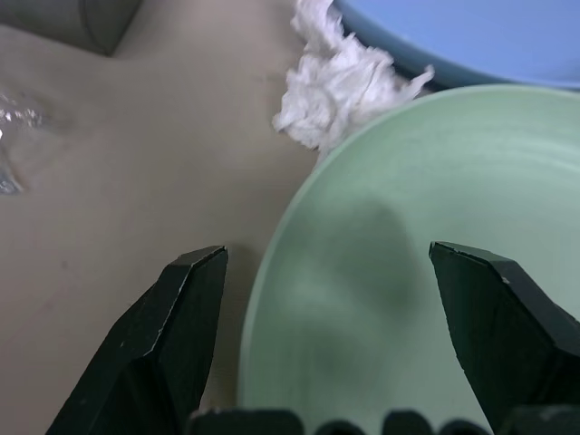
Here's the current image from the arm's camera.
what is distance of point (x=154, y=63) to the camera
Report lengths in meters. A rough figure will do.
0.15m

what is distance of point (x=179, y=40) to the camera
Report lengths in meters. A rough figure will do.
0.15m

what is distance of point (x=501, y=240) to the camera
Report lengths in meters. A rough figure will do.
0.12m

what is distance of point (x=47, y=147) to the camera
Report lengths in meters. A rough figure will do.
0.13m

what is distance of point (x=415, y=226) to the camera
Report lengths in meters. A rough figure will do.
0.12m

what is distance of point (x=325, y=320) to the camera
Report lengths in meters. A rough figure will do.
0.11m

